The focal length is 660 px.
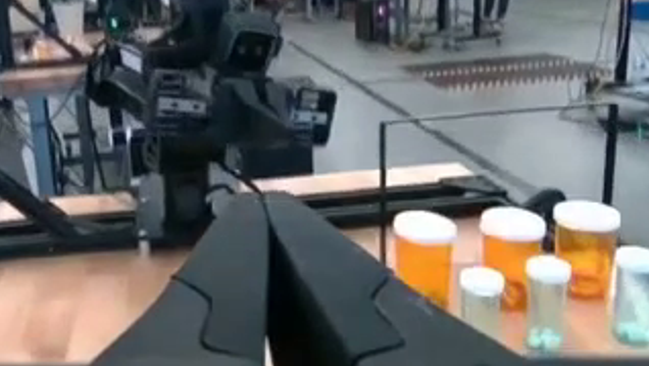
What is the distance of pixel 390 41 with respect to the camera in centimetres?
511.5

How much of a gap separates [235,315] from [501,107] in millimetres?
4152

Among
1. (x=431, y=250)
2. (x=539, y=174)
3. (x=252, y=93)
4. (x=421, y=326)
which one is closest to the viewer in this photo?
(x=421, y=326)

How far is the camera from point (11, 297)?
2.102 ft

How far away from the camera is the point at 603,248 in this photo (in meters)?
0.556

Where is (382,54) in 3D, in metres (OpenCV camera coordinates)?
(0.405, -0.934, 4.820)

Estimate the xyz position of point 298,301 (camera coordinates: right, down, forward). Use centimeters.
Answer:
(-0.4, 1.5, 8.9)

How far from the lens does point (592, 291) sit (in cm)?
56.8

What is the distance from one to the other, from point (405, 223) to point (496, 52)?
14.867 ft

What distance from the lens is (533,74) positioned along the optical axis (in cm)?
443.3

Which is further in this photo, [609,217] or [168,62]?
[168,62]

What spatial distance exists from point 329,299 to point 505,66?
4673 mm

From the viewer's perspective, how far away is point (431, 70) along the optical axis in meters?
4.565

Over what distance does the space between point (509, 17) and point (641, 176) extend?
2.193m

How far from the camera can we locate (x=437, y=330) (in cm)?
6.7

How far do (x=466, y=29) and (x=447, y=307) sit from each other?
4.835m

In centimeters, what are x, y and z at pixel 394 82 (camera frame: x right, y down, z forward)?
(44.1, -65.8, 437.7)

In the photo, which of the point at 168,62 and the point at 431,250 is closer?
the point at 431,250

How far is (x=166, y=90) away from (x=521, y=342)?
1.184ft

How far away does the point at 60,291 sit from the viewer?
655 mm

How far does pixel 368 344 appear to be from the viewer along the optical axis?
68 mm

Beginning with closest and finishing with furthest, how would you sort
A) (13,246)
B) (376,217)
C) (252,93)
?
(252,93) → (13,246) → (376,217)

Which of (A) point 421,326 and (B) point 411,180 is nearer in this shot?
(A) point 421,326
